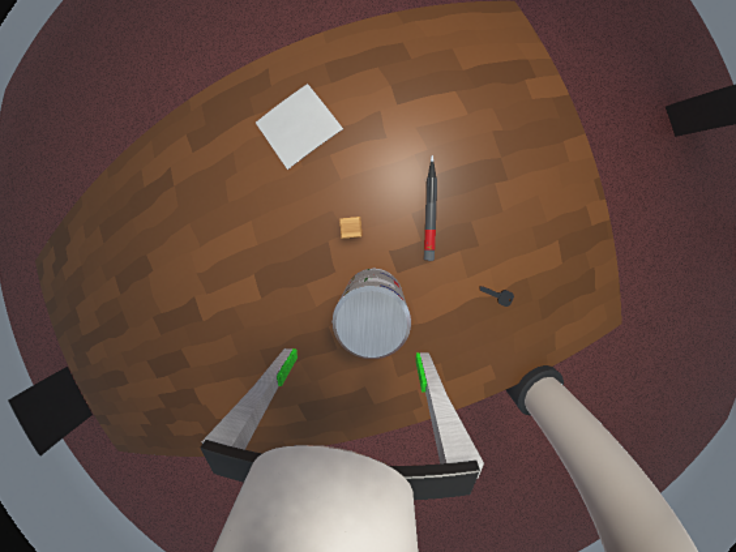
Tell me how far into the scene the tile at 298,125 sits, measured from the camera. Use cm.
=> The tile at 298,125 appears at a camera distance of 32.5 cm.
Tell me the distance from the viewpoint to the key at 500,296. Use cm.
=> Looking through the camera, the key at 500,296 is about 35.4 cm away.
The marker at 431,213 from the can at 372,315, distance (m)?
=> A straight line from the marker at 431,213 to the can at 372,315 would be 0.153 m long.
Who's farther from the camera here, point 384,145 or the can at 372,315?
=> Of point 384,145 and the can at 372,315, the one farther from the camera is point 384,145.
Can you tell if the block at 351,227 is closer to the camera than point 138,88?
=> yes
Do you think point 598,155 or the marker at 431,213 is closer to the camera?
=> Of point 598,155 and the marker at 431,213, the camera is closer to the marker at 431,213.
